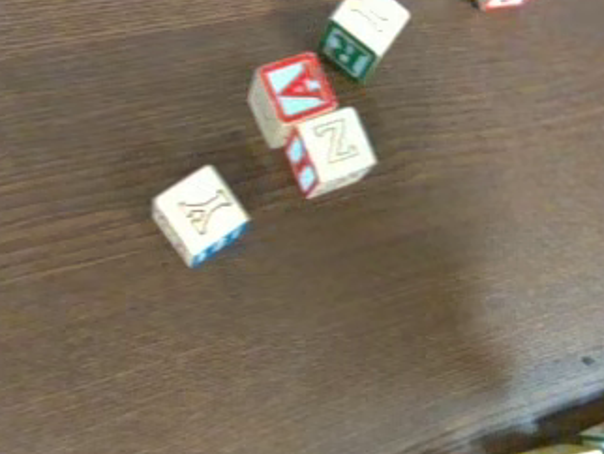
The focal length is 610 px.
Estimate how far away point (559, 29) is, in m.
0.362
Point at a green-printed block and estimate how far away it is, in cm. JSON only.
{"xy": [340, 47], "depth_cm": 30.6}
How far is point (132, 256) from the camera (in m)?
0.286
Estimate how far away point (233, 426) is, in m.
0.287
